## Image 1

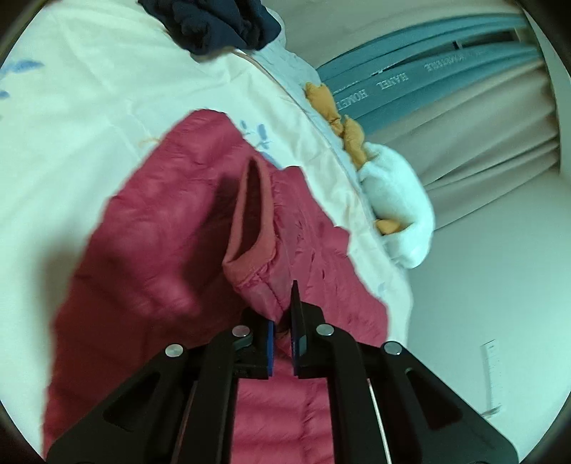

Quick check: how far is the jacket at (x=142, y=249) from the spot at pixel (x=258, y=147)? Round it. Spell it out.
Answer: twenty-nine centimetres
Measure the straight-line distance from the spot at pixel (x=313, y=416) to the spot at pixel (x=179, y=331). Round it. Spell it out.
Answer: seventeen centimetres
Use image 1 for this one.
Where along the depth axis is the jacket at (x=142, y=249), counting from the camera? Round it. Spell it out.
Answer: eleven centimetres
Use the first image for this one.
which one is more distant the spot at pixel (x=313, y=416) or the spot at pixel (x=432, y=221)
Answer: the spot at pixel (x=432, y=221)
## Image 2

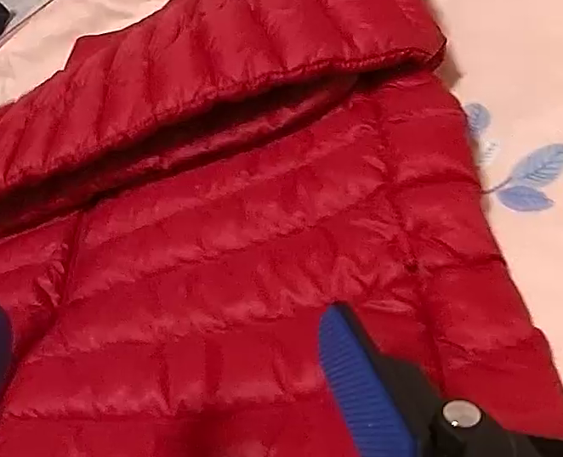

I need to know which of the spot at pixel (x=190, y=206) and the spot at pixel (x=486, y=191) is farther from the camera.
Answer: the spot at pixel (x=190, y=206)
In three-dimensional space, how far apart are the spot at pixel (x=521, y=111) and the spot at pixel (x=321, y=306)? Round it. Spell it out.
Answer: thirteen centimetres
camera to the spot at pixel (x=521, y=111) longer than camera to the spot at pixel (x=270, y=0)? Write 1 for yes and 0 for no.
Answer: 0
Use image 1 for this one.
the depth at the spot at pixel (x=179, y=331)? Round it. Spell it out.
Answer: twelve centimetres
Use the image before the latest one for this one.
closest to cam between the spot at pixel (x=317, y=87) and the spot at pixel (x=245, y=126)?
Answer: the spot at pixel (x=245, y=126)
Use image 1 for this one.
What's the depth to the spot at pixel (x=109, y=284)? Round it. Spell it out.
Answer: ten centimetres
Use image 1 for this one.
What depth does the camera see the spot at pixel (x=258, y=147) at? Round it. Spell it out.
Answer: thirty-six centimetres
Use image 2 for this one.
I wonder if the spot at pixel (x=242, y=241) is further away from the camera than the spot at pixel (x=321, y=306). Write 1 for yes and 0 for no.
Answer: 1
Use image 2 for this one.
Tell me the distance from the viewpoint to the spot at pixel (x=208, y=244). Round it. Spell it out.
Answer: twenty-two centimetres
